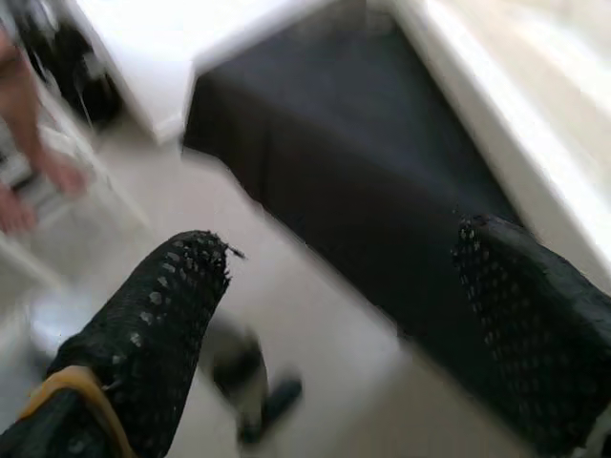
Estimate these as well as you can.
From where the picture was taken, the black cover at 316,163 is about 12.2 inches away.
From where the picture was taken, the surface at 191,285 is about 3.2 inches away.
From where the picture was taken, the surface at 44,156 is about 36.8 inches away.
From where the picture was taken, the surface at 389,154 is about 11.1 inches away.
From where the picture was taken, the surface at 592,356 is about 2.2 inches away.
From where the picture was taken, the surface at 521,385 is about 2.9 inches away.
